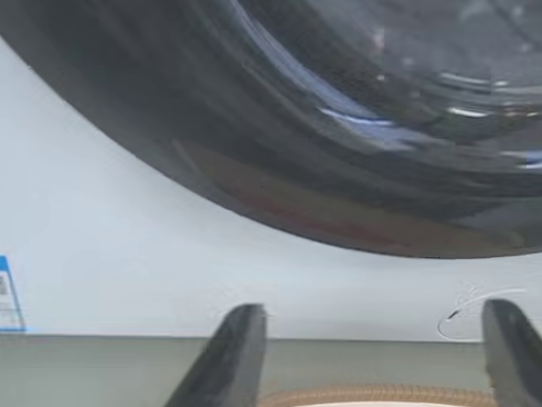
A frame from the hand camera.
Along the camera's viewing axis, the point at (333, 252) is 15 inches out.
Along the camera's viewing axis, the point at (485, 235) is 12 inches out.
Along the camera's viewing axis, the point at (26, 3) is 8 inches out.
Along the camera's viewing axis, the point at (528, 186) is 11 inches out.
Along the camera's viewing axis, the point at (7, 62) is 10 inches out.
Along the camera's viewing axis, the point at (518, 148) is 11 inches out.
